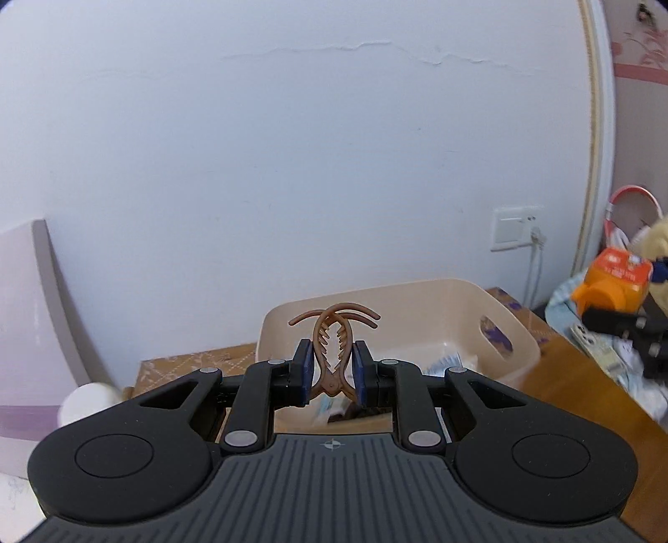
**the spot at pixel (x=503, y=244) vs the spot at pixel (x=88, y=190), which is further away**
The spot at pixel (x=503, y=244)

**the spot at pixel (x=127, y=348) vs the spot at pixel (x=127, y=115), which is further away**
The spot at pixel (x=127, y=348)

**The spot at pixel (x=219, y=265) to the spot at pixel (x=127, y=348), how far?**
24.1 centimeters

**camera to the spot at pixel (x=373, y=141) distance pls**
43.0 centimeters

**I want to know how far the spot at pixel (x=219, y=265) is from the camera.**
44.5 centimeters

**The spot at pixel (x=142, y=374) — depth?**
43.6 centimeters

